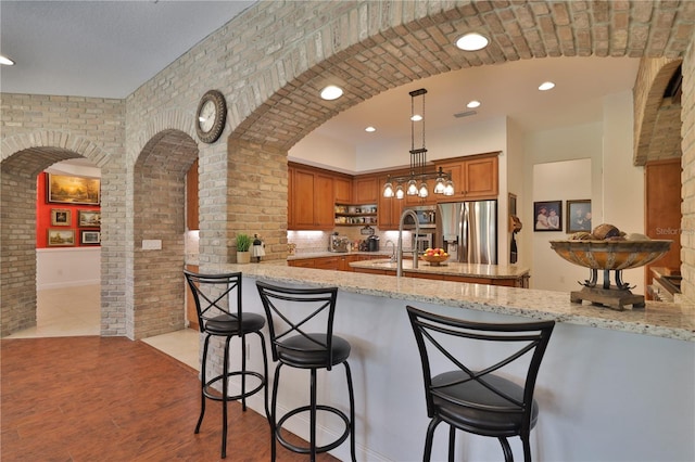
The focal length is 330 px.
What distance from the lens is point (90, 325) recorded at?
4762 mm

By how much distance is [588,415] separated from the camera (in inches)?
51.4

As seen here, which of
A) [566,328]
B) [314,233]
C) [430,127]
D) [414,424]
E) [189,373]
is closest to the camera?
[566,328]

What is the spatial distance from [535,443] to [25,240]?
616 centimetres

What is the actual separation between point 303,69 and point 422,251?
4.14m

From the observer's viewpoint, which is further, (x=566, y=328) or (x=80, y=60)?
(x=80, y=60)

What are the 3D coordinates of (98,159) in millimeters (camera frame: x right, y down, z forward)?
(-3220, -919, 4266)

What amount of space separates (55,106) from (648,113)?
6612mm

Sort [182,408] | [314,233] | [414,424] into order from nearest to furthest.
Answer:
[414,424] < [182,408] < [314,233]

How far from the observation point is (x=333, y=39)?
2117mm

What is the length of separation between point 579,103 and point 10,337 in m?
8.14

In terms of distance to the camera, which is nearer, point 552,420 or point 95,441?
point 552,420

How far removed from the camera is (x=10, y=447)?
2.13m

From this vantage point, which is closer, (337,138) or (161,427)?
(161,427)

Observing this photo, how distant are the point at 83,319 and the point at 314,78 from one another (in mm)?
5289

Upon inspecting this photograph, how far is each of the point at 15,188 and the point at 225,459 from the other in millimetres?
4860

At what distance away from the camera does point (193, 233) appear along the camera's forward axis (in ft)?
15.9

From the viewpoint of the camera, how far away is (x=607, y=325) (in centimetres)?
116

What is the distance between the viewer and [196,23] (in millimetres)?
2814

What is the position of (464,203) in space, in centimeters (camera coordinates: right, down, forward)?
(186, -44, 526)

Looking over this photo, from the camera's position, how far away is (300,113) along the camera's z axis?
2.90m

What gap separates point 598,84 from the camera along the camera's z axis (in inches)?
156

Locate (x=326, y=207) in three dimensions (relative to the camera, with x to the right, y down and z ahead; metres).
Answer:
(-0.42, -0.46, 6.48)
